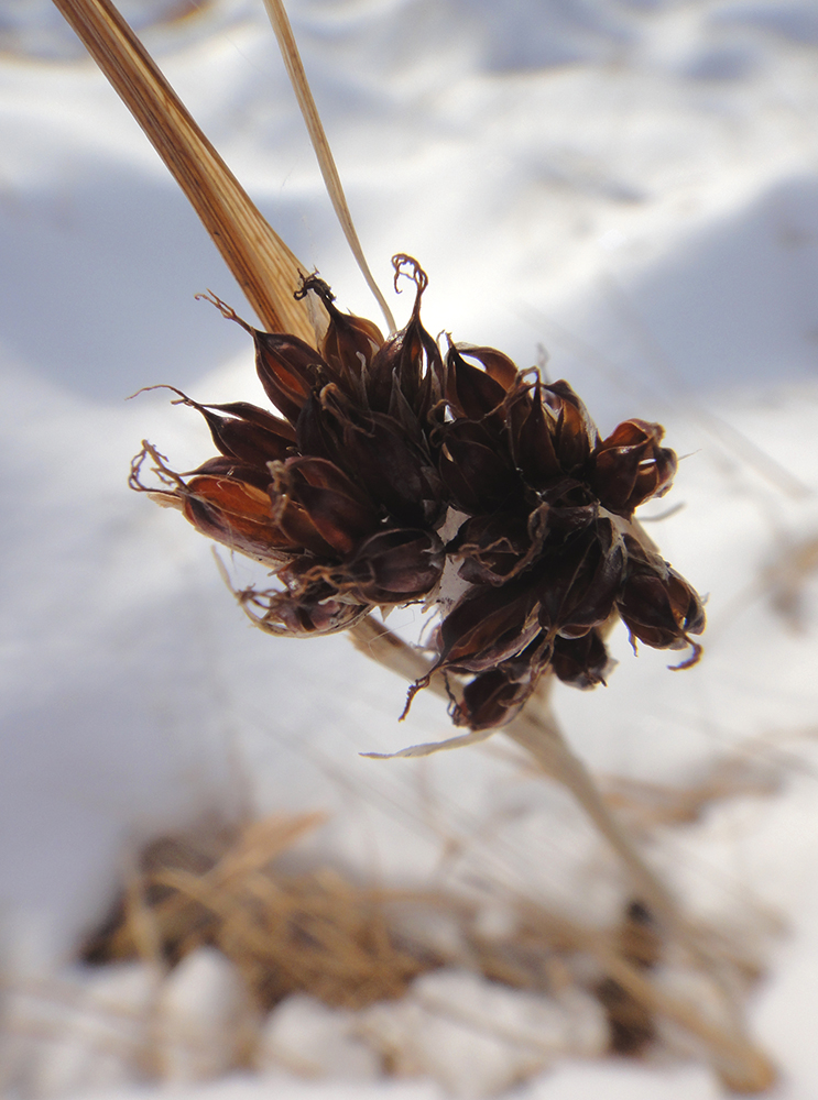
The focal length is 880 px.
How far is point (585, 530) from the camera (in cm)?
2.6
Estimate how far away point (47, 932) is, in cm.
6.5
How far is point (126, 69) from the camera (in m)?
0.029
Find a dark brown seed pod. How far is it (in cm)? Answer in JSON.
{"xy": [658, 603], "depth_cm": 2.7}
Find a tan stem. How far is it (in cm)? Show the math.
Location: (644, 880)
Edge pixels: (373, 619), (770, 1085)
Size in pixels = sqrt((770 - 373)**2 + (1085 - 619)**2) = 612 px
Physical size ~ 3.3 cm
Depth = focal length * physical size / size in pixels = 880 * 3.3 / 612 = 4.7 cm
